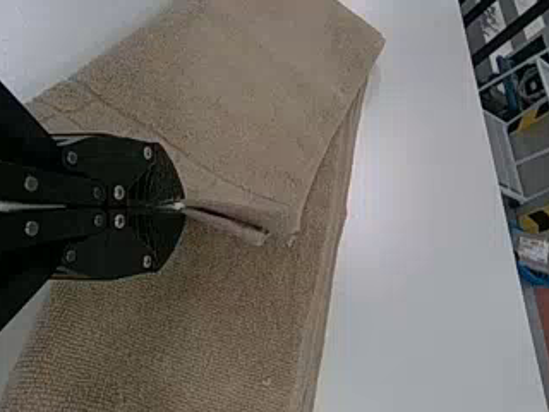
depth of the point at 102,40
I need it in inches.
11.1 in
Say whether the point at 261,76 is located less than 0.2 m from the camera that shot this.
no
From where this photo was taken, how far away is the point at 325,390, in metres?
0.255 m
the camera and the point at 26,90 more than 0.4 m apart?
no
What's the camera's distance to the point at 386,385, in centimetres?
27.8 cm
